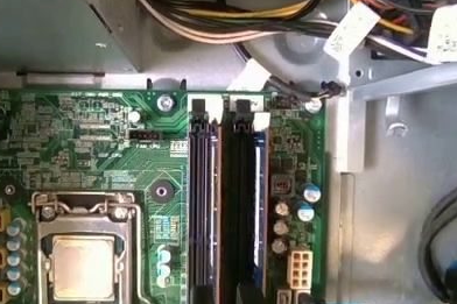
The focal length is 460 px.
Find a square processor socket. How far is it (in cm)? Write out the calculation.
Location: (81, 274)
Edge pixels: (82, 235), (82, 301)
Apparent size = 301 − 235 = 66 px
Physical size ≈ 3.3 cm
Depth = focal length × physical size ÷ apparent size = 460 × 3.3 ÷ 66 = 23.0 cm
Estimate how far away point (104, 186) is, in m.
0.228
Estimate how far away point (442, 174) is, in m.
0.247
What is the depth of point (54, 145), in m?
0.226
